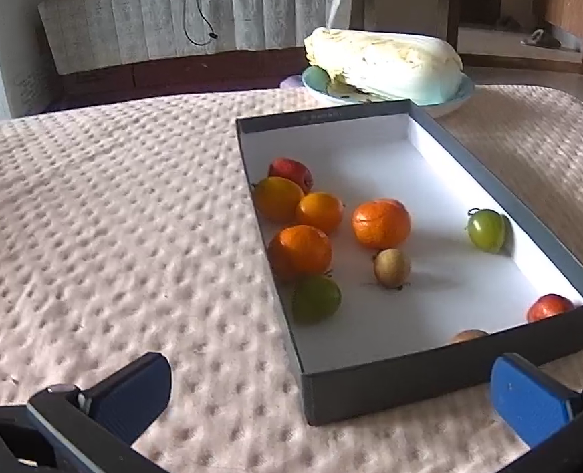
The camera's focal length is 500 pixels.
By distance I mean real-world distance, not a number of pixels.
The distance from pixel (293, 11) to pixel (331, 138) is 57.0 in.
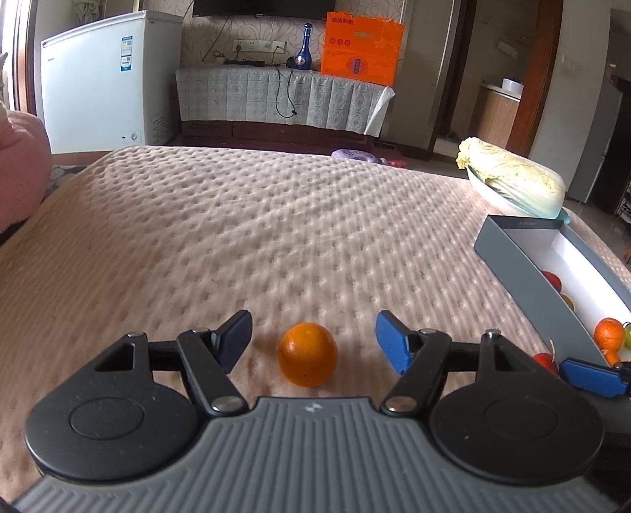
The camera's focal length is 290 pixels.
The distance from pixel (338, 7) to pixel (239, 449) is 84.9 in.
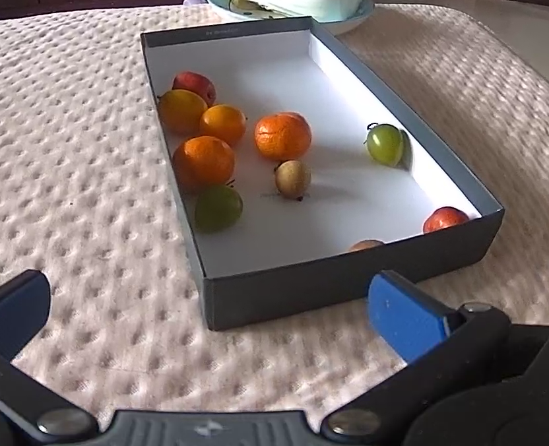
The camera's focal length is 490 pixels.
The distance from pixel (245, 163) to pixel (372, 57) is 9.6 in.
